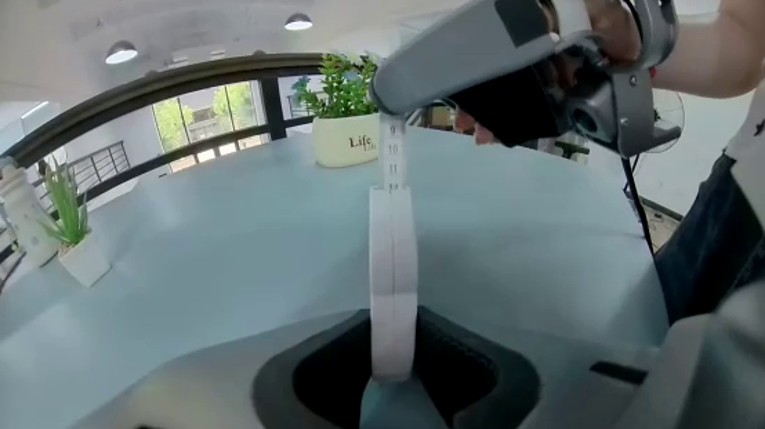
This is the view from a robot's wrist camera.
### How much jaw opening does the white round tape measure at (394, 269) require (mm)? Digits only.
18

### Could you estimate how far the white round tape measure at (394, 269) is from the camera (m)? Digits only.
0.075

